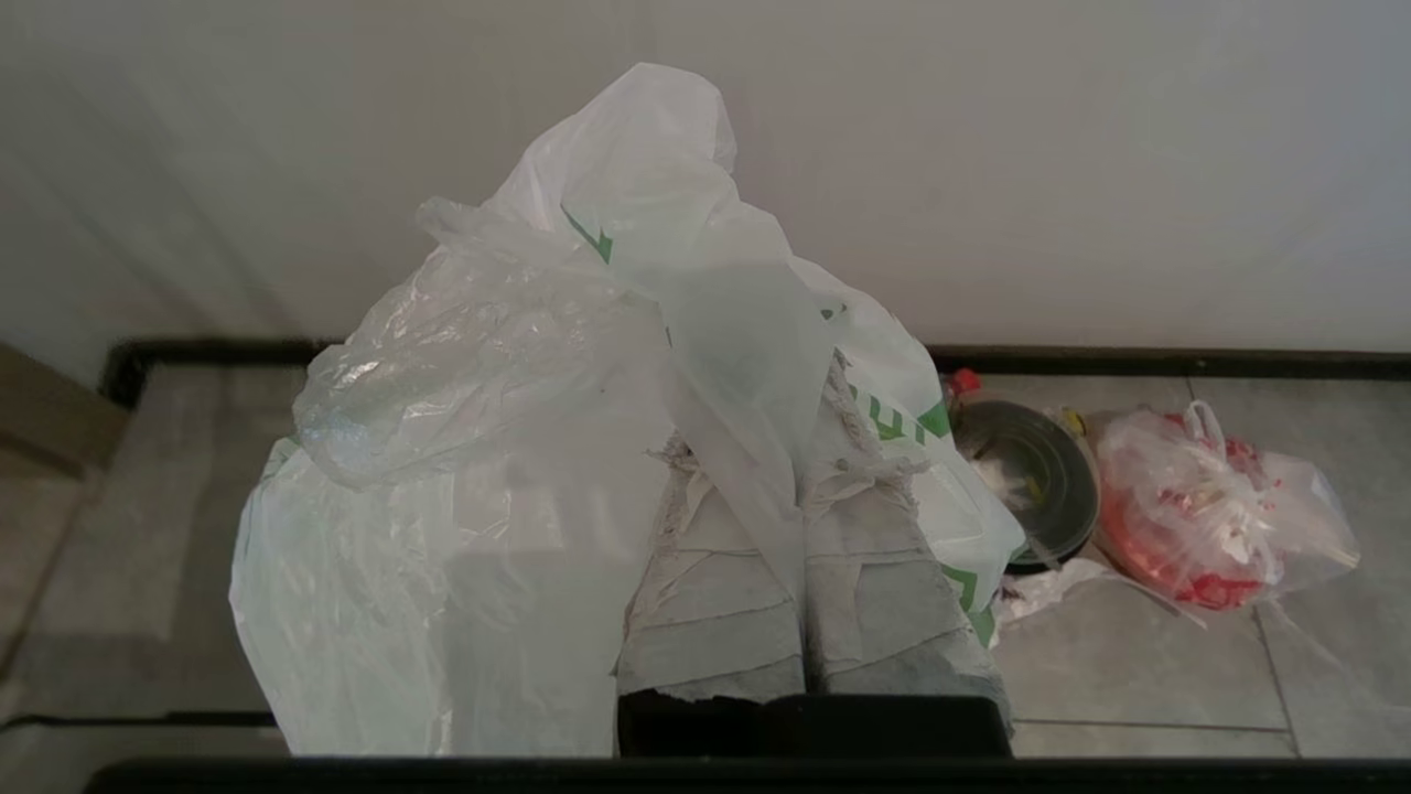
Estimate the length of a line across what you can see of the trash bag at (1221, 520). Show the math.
True size ≈ 18.8 cm
Edge pixels: (1191, 405), (1244, 604)
Size in the image = √((1244 − 1191)² + (604 − 405)²) = 206 px
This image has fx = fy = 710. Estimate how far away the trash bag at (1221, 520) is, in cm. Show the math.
Depth = focal length × true size ÷ size in the image = 710 × 18.8 ÷ 206 = 64.8 cm
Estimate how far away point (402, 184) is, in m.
0.570
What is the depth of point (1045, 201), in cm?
56.7
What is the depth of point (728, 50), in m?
0.452
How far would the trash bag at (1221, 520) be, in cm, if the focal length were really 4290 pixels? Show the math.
Depth = focal length × true size ÷ size in the image = 4290 × 18.8 ÷ 206 = 391.5 cm
